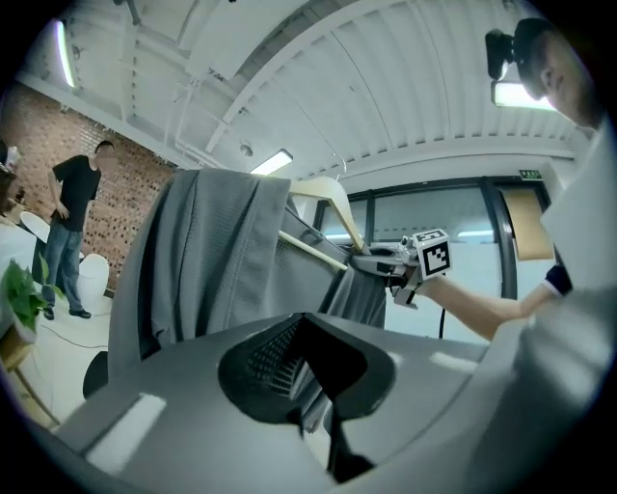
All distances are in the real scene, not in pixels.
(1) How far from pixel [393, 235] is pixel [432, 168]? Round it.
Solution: About 1.0 m
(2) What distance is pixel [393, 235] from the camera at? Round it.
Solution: About 1.7 m
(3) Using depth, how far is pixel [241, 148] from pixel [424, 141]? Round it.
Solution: About 2.3 m
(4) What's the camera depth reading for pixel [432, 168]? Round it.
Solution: About 1.3 m
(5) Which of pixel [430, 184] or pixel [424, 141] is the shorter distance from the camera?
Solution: Pixel [424, 141]
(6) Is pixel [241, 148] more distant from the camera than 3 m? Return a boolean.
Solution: False
